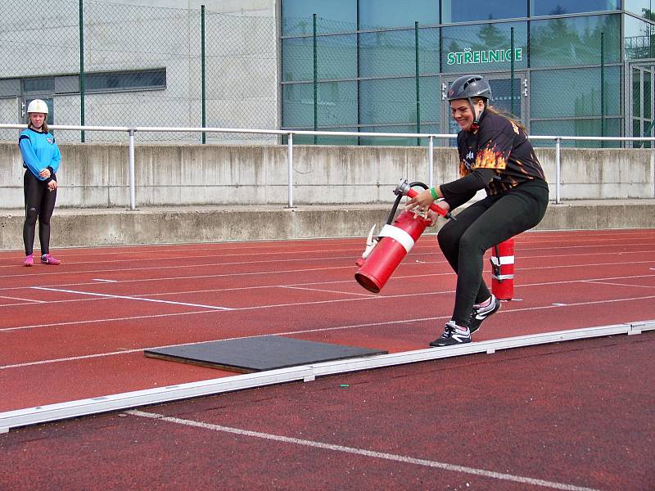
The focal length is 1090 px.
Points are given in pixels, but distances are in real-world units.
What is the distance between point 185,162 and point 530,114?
11.9m

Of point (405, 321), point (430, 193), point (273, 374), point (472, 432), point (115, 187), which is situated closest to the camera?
point (472, 432)

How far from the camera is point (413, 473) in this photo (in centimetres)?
402

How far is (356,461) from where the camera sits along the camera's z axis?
13.8 ft

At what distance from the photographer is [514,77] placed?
27719 mm

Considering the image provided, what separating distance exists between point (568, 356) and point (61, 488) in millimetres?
3563

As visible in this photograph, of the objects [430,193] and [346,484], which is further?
[430,193]

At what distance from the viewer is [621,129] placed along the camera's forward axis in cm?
2695

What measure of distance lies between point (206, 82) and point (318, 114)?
11.4 feet

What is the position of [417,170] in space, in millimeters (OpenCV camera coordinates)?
(1692, -1414, 20656)

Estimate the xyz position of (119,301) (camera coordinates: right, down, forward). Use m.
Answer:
(-1.83, 0.49, 9.65)

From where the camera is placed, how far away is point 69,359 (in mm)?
6539

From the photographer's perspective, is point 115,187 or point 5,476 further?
point 115,187

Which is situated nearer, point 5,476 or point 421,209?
point 5,476

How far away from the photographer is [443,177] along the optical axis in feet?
68.4

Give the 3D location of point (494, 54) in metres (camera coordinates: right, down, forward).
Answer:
(4.35, -4.99, 28.55)

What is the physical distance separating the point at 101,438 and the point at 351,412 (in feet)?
3.77

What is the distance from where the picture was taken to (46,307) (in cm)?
922

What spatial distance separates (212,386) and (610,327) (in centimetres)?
311

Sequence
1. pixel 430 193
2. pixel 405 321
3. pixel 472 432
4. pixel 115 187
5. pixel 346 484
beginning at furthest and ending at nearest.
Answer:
pixel 115 187 → pixel 405 321 → pixel 430 193 → pixel 472 432 → pixel 346 484

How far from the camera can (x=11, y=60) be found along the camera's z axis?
109 feet

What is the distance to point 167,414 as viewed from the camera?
5.02 metres

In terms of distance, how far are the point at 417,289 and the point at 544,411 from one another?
5.62m
